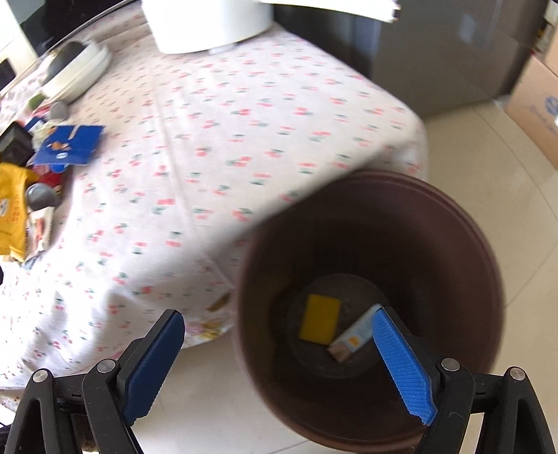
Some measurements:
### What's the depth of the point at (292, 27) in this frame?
It's about 44.6 cm away.

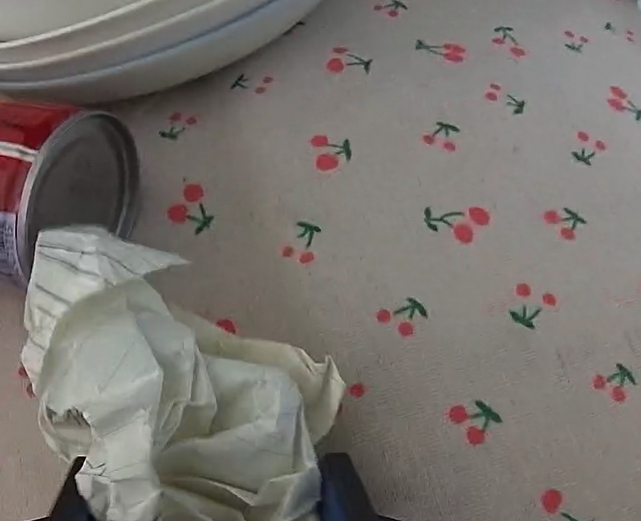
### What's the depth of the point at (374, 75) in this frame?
It's about 17.8 cm away.

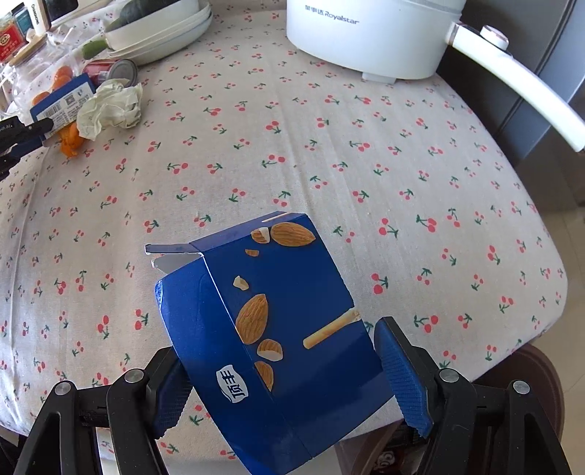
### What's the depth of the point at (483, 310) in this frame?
It's about 14.1 cm away.

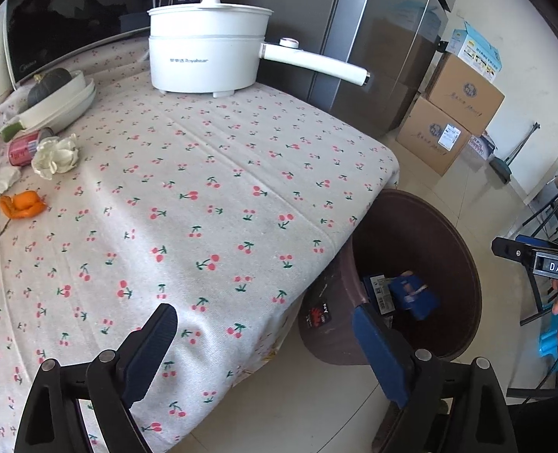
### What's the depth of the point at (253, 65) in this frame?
It's about 36.3 cm away.

